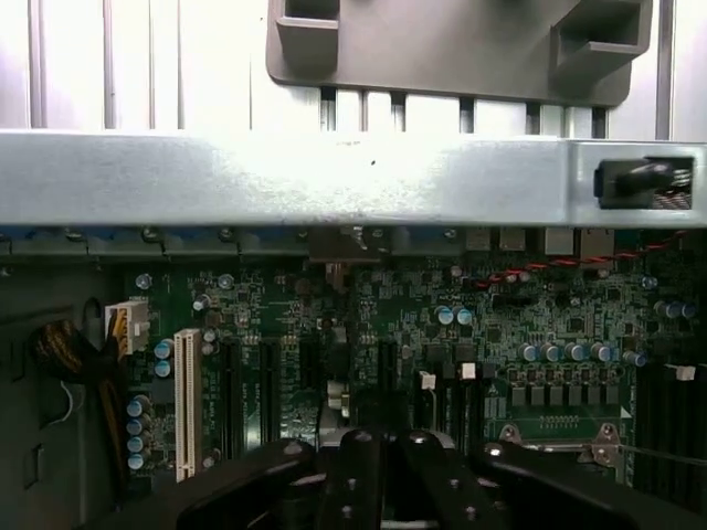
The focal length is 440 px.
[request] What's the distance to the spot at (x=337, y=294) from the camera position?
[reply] 0.228 m.
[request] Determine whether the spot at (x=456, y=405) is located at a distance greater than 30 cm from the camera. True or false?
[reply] False.
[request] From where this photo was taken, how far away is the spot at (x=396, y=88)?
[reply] 0.243 m.
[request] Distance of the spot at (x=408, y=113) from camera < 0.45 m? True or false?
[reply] True.
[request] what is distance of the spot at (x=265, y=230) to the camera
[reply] 0.112 m.
